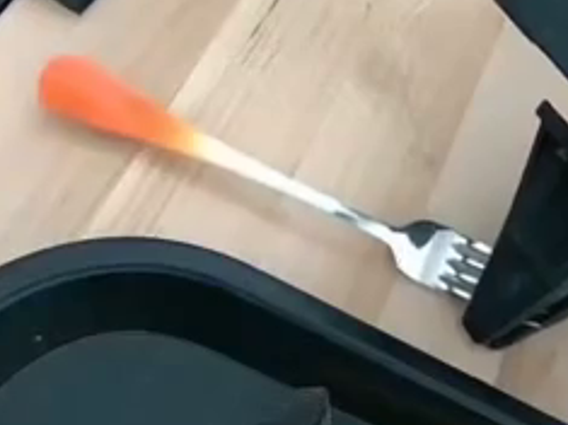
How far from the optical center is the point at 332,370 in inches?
8.94

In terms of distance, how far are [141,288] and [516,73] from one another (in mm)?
182

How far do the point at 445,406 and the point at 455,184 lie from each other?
0.09 metres

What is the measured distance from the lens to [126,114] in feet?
0.84

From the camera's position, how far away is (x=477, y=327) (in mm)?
255

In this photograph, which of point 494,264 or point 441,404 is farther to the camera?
point 494,264

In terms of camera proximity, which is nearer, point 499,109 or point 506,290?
point 506,290

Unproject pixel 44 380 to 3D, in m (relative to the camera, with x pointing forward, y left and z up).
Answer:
(0.215, 0.063, -0.045)

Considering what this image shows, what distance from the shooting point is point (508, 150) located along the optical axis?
0.978 feet

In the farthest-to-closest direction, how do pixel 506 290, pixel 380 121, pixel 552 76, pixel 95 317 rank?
pixel 552 76
pixel 380 121
pixel 506 290
pixel 95 317

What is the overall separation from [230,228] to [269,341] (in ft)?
0.14

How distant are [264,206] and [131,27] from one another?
0.07 m

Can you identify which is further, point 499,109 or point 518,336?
point 499,109

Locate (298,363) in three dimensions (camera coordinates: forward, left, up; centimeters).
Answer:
(22.7, -0.5, -4.4)

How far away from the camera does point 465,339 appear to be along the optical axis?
0.846ft

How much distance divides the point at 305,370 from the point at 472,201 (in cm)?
9.8

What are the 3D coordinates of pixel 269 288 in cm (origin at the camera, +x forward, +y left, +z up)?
(22.2, 0.3, -2.2)

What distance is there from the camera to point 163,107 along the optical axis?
26.4 cm

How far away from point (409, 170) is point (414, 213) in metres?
0.02

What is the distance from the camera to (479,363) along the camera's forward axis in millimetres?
256

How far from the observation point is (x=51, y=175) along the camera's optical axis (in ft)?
0.80

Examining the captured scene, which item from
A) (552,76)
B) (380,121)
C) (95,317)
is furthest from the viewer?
(552,76)

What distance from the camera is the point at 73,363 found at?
0.717ft
